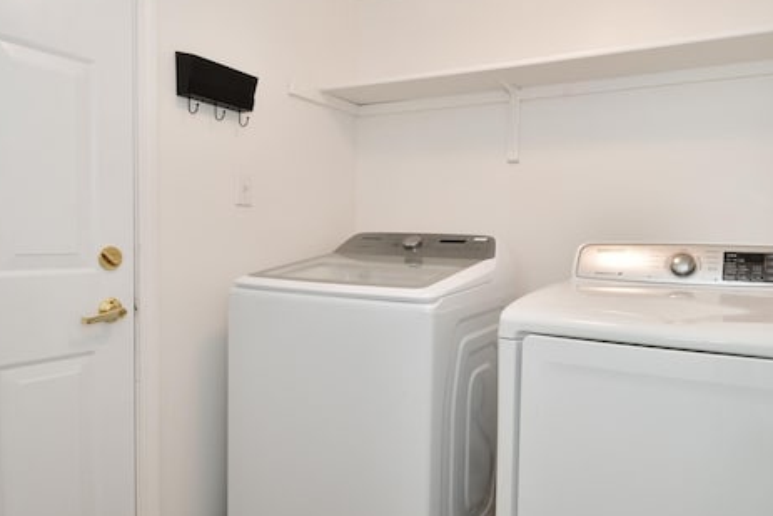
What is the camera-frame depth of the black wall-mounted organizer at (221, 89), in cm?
174.5
